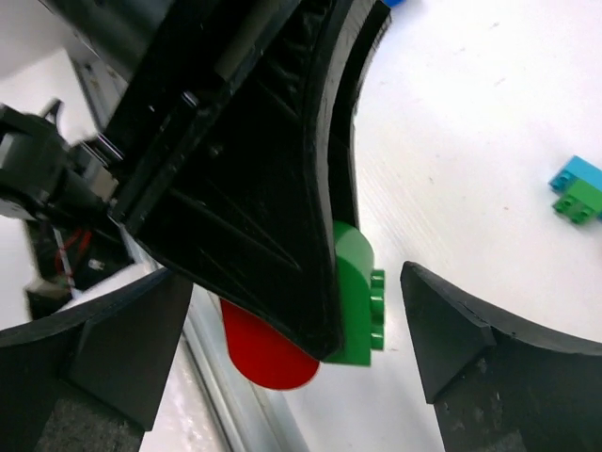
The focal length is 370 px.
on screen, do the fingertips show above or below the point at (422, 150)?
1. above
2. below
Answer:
2
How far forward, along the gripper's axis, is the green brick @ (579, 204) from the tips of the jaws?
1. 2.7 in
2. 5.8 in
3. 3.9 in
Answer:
2
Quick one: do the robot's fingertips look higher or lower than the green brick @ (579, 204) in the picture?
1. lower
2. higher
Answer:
1
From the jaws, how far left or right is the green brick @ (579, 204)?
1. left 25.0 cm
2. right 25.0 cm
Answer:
2
